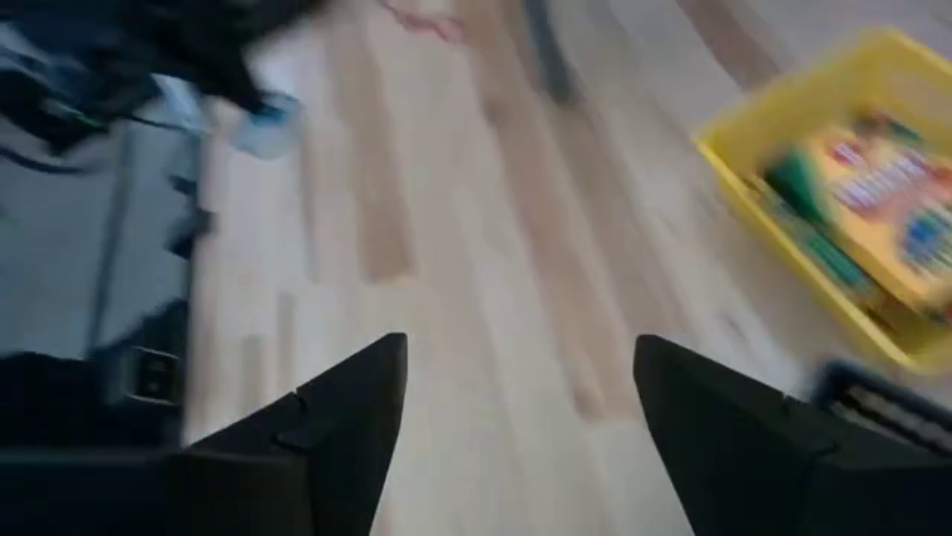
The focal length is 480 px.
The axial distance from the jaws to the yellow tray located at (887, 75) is 18.7 cm.
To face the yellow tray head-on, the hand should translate 21.4 cm to the right and 6.4 cm up.
